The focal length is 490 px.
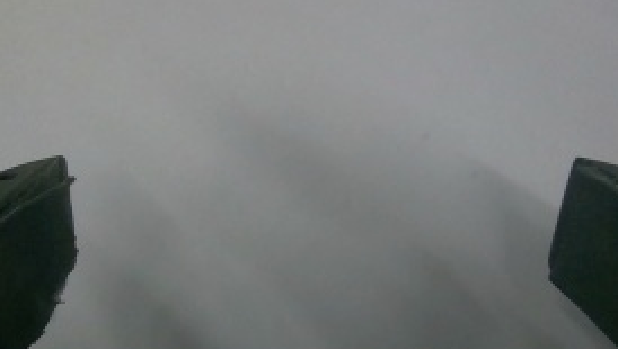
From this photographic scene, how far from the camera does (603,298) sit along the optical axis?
8.4 centimetres

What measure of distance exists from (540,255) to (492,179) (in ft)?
0.072

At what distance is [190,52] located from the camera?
15.2 cm

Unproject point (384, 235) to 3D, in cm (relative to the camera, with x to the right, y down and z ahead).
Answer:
(1.8, 1.5, 12.5)

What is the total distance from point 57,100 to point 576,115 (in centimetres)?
15.1

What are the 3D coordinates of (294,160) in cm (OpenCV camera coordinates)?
(-0.4, -0.4, 13.4)

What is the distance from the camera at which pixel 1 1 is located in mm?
161

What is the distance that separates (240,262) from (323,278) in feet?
0.067

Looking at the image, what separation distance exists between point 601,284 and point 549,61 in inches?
3.54

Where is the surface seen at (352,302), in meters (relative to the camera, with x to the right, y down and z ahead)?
(0.010, 0.030, 0.117)

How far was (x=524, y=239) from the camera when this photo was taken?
12.6 centimetres

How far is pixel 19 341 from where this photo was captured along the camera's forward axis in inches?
2.73

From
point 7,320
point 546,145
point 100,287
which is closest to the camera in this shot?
point 7,320

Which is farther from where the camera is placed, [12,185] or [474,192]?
[474,192]

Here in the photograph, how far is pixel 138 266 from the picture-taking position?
0.388 feet

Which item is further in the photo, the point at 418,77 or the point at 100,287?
the point at 418,77

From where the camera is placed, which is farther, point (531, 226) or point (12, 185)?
point (531, 226)

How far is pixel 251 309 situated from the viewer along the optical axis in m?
0.115

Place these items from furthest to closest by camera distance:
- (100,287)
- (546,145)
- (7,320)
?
(546,145), (100,287), (7,320)

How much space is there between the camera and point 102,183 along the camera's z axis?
129 millimetres

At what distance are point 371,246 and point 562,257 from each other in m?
0.043

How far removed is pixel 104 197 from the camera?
127 millimetres
